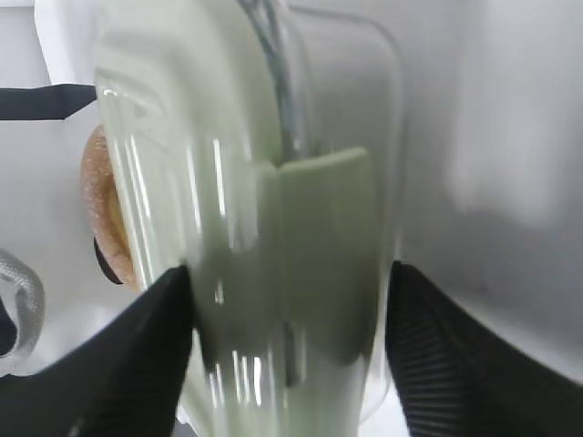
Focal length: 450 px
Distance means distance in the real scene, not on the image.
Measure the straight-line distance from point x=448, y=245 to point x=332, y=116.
~47 millimeters.
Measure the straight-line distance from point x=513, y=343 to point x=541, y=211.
~35 millimeters.
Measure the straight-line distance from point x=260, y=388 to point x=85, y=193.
~190 millimeters.
